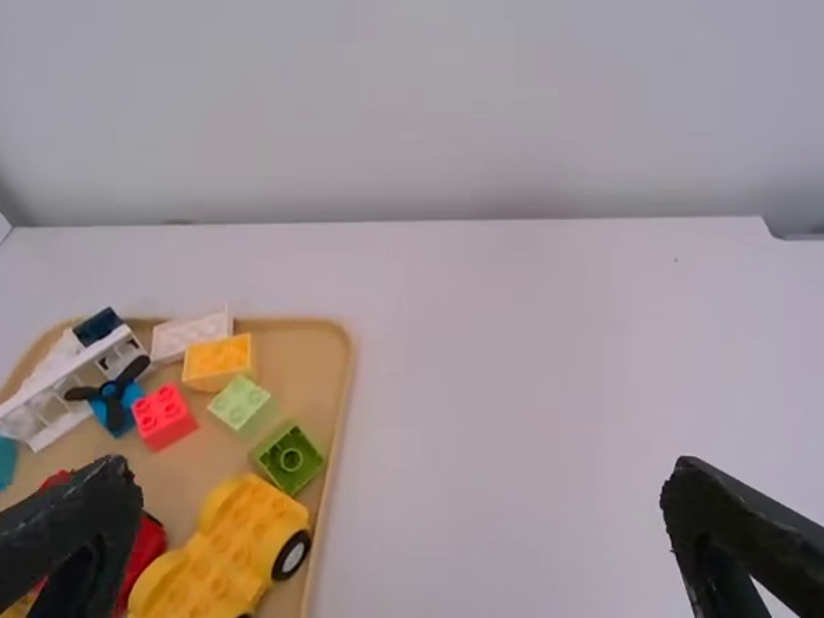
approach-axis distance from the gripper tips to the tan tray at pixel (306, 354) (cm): 27.1
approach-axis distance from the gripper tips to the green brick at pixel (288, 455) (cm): 18.5
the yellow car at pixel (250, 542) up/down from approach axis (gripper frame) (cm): down by 17.7
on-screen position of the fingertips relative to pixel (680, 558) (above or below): above
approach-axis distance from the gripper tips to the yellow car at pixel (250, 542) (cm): 13.0
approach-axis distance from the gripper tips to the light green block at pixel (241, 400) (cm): 22.1
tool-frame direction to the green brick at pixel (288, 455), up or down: down
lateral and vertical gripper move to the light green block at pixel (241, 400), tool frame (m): left by 0.102 / down by 0.150
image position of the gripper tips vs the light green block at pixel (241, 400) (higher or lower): lower
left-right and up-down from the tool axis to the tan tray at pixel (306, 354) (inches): left by 2.6 / down by 5.8
